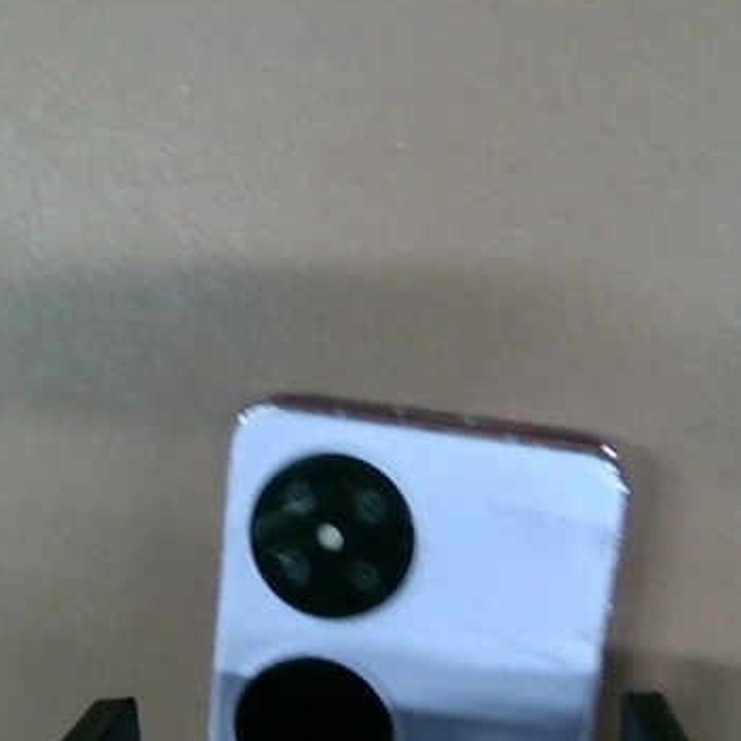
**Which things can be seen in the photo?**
A phone, a plain surface and two gripper tips

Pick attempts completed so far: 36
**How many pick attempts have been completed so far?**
36 pick attempts have been completed so far.

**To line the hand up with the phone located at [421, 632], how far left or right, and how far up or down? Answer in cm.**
Jog 0.8 centimeters to the right and 2.0 centimeters up.

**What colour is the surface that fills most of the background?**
Brownish tan

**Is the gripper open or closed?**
The gripper is open.

